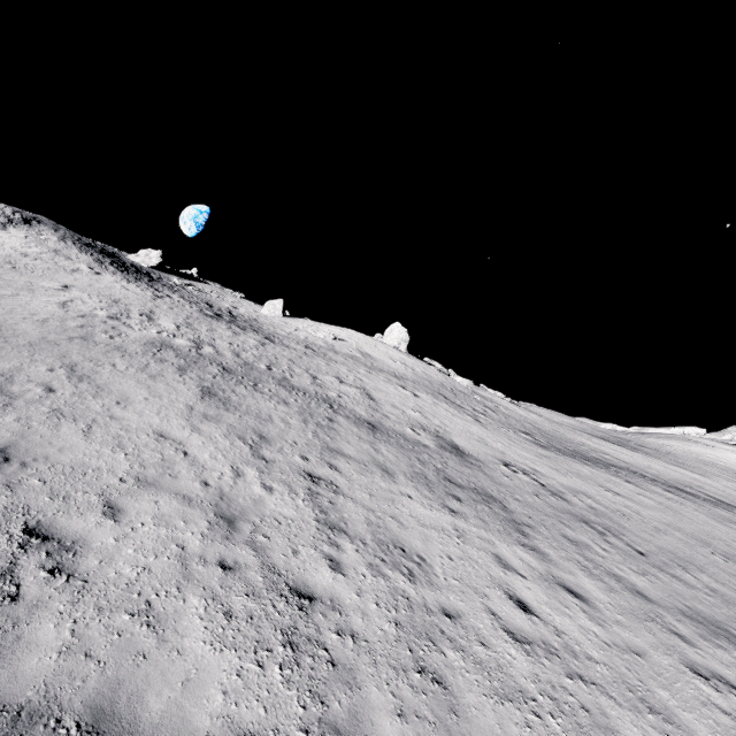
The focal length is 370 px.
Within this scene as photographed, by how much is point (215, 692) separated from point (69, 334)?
15243mm

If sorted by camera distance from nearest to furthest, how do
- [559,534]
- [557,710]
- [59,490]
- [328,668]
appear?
1. [328,668]
2. [557,710]
3. [59,490]
4. [559,534]

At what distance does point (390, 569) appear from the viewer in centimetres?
750

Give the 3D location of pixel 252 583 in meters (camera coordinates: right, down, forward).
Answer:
(-1.89, 3.53, 6.03)

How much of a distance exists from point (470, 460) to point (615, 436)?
45533 millimetres

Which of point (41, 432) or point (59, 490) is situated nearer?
point (59, 490)

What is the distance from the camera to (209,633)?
16.3 feet

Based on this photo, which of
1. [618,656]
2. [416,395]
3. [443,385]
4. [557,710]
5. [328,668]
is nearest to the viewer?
[328,668]

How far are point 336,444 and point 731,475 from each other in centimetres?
5469

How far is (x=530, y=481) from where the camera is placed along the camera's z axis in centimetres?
1579

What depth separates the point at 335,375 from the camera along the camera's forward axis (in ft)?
77.4

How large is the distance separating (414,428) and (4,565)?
48.9 ft

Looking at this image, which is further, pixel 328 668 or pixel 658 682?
pixel 658 682

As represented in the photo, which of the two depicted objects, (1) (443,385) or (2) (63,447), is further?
(1) (443,385)

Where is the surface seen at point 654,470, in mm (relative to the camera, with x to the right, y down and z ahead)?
(23464, 8417, 30094)

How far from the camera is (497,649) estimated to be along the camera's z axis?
6.38 m

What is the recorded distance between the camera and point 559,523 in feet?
40.7

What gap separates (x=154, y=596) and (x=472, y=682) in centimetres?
487

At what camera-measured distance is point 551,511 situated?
13250 mm

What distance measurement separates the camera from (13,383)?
9.56 meters

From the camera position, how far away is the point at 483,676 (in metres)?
5.75

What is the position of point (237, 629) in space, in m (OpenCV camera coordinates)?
(-1.83, 3.67, 5.16)

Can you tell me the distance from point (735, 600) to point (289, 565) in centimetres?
1350
